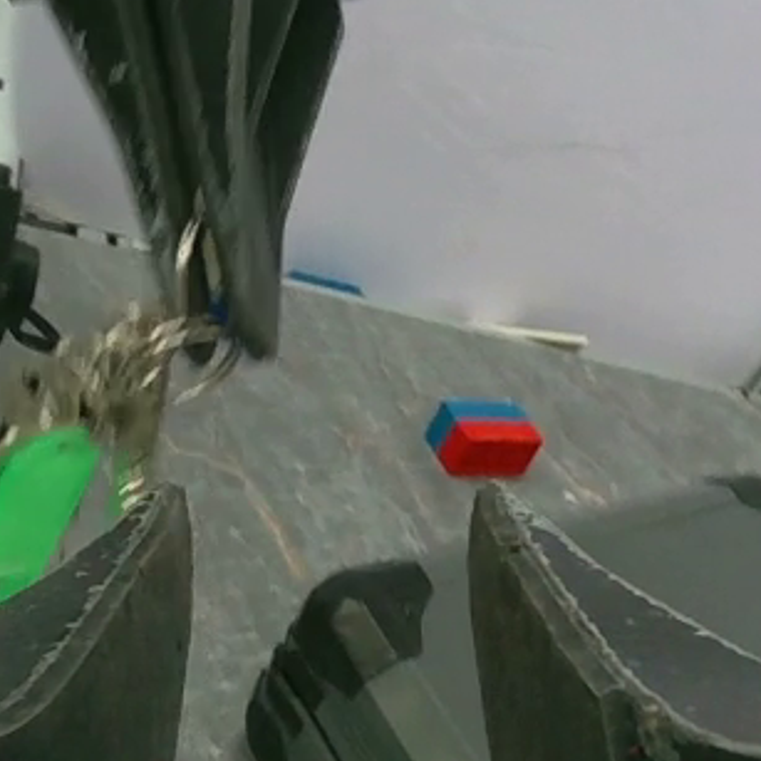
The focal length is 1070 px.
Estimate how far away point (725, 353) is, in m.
1.03
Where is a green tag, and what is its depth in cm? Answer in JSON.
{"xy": [43, 477], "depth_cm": 19.2}
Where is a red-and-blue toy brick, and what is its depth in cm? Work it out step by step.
Pixel: (482, 432)
Edge pixels: (427, 438), (541, 438)
Size in the image = 541 - 427 = 114 px
Physical size ≈ 7.5 cm
Distance = focal length · physical size / size in the image = 1070 · 7.5 / 114 = 70.4 cm
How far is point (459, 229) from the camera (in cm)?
89.6
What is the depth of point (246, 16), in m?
0.17
